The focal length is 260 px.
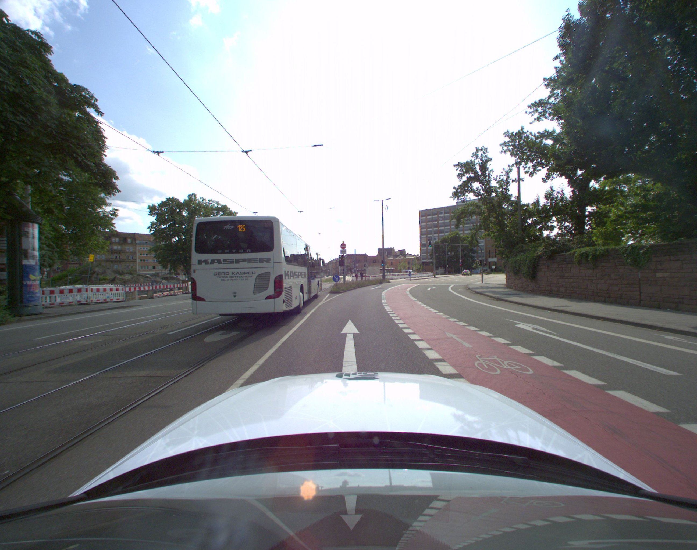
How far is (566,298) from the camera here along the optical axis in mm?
13704

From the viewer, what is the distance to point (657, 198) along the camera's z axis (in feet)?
36.1

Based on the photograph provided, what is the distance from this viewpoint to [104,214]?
1113 inches

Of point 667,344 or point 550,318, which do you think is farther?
point 550,318

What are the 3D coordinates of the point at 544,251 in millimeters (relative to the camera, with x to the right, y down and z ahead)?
(11262, -1256, 15367)

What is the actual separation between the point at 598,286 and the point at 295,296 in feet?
44.9

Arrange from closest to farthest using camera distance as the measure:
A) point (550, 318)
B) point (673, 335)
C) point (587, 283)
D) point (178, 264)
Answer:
point (673, 335) → point (550, 318) → point (587, 283) → point (178, 264)

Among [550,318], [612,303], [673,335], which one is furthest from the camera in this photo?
[612,303]

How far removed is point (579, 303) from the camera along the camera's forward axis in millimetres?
11874

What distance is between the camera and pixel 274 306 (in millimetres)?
7184

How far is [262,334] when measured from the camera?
22.0 feet

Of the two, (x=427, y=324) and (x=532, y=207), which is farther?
(x=532, y=207)

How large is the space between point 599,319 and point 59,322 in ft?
63.4

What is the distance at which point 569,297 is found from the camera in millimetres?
13801

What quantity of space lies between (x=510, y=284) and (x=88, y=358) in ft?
84.3

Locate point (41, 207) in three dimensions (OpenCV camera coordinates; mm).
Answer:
(-14406, -3002, 12036)

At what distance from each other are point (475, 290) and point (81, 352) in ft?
74.7

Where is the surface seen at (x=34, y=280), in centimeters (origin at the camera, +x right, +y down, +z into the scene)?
(-1391, 31, 1136)

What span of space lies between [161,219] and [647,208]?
70.1 metres

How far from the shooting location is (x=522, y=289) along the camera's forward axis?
1917cm

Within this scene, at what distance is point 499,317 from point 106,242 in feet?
141

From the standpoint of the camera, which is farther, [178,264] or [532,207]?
[178,264]

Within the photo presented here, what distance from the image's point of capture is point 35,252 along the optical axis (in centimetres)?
1140
